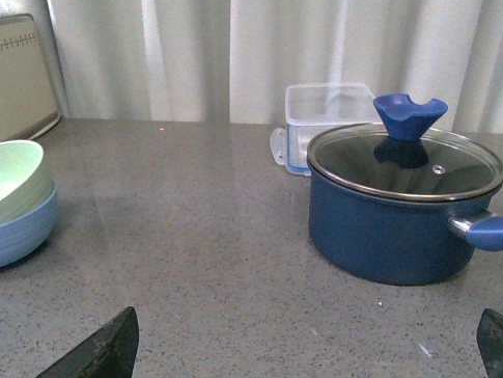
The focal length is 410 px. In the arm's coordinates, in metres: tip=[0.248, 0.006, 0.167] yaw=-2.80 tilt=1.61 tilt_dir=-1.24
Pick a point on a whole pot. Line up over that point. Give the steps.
Whole pot: at (425, 234)
Going straight down, the gripper lands: below the picture
Offset right in the picture ≈ 0.111 m
Offset up in the picture ≈ 0.197 m
Picture right, in the arm's axes = (cos(yaw), sin(yaw)) = (cos(-2.80), sin(-2.80)) = (-0.942, -0.335)
Picture up, in the arm's axes = (-sin(yaw), cos(yaw)) = (0.335, -0.942)
Move = offset right × picture right + offset up × picture up = 0.111 × (-0.942, -0.335) + 0.197 × (0.335, -0.942) = (-0.039, -0.223) m
Target = tip + move = (0.248, 0.006) + (-0.039, -0.223) = (0.209, -0.217) m
Length of the move = √((-0.039)² + (-0.223)²) = 0.226 m
Already lined up (within 0.02 m)? 0.226 ≥ 0.02, so no
